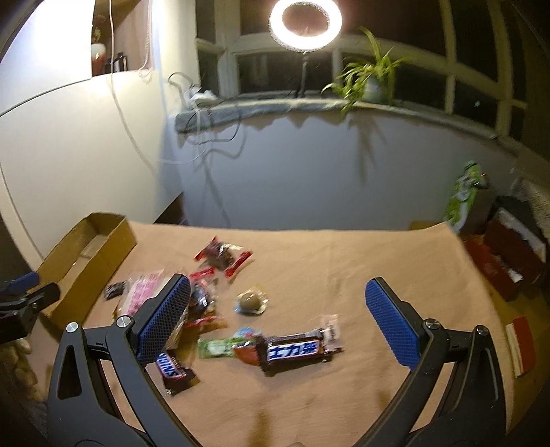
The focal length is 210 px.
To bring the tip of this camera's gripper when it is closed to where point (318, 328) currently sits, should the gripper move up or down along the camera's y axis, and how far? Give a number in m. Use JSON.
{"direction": "down", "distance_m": 0.096}

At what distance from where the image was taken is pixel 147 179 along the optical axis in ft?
2.033

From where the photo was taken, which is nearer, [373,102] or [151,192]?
[373,102]

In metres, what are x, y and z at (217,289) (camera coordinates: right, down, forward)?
(-0.083, 0.102, 0.283)

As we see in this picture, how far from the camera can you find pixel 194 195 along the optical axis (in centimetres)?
84.9

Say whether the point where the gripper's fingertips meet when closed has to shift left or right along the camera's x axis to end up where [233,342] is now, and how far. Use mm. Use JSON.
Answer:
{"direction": "left", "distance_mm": 47}

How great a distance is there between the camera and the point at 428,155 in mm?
597

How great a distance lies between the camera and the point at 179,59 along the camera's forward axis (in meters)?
0.627

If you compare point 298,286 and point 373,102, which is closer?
point 298,286

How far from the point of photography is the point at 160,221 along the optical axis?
0.815 m

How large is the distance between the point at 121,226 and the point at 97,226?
0.155 m

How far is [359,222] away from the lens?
801 mm

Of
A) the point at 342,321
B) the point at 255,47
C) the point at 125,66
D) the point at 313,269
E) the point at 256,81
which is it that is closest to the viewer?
the point at 342,321

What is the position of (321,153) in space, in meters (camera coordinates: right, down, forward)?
(0.153, -0.214, 0.677)

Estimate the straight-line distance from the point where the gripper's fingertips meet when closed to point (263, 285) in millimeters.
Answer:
170

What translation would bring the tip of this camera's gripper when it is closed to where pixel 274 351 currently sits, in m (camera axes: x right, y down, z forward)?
(-0.002, 0.101, 0.058)

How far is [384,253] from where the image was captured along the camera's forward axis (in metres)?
0.316

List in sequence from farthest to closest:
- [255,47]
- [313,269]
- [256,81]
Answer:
[256,81], [255,47], [313,269]

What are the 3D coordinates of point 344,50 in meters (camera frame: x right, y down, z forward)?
(0.428, -1.036, 0.954)

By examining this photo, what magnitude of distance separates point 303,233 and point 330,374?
0.245m

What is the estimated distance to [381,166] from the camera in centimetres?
66.3

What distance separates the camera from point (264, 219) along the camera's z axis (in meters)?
0.856

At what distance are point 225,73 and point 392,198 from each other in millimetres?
1239

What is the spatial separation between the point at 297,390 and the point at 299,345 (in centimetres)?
5.2

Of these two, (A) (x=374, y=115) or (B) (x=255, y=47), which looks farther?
(B) (x=255, y=47)

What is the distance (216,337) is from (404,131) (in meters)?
0.756

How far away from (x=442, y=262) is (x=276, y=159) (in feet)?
1.940
